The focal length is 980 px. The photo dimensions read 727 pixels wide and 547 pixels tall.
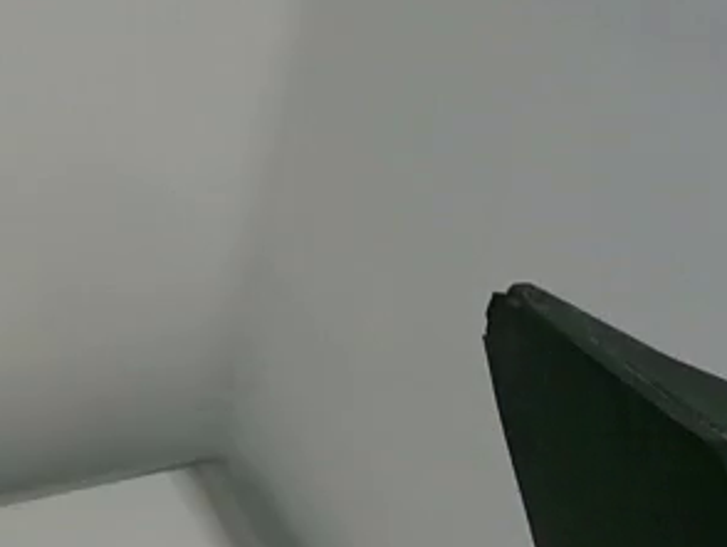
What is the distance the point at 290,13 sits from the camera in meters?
0.845

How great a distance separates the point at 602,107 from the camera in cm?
61.3

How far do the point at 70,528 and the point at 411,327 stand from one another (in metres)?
0.382

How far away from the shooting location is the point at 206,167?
940 mm

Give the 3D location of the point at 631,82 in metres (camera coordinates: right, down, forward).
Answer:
(0.157, -0.114, 0.597)

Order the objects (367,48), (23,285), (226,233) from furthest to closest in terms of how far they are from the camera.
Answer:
(226,233), (23,285), (367,48)

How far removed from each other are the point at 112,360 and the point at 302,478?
257mm

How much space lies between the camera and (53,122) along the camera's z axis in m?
0.815

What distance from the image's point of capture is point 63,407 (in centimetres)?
99.9

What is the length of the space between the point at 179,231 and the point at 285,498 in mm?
274

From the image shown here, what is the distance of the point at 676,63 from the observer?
1.881 feet

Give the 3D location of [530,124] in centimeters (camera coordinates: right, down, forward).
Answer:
(10.7, -9.8, 65.5)

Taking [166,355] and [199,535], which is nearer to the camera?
[199,535]

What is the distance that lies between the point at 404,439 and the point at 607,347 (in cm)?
66.1

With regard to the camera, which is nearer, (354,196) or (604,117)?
(604,117)

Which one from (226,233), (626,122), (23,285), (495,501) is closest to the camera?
(626,122)

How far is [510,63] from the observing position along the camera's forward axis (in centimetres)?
66.1

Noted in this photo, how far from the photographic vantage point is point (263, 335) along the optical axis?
906 millimetres

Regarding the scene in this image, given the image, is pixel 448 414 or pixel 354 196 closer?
pixel 448 414

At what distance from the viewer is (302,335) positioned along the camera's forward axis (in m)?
0.860

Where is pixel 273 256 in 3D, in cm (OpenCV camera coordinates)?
(-8.3, -1.6, 88.6)

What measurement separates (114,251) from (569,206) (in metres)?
0.472

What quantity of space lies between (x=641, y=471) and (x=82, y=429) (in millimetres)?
993
